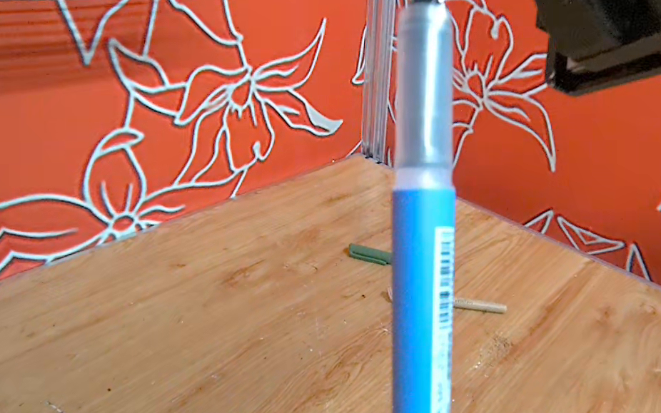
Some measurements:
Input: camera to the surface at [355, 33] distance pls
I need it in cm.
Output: 85.9 cm
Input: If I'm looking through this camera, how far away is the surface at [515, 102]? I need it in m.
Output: 0.733 m
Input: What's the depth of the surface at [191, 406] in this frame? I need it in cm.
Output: 42.2 cm
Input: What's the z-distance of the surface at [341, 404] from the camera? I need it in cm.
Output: 41.8 cm
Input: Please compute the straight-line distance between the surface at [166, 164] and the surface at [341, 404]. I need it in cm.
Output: 41.3 cm
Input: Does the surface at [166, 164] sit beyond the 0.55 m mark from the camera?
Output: yes
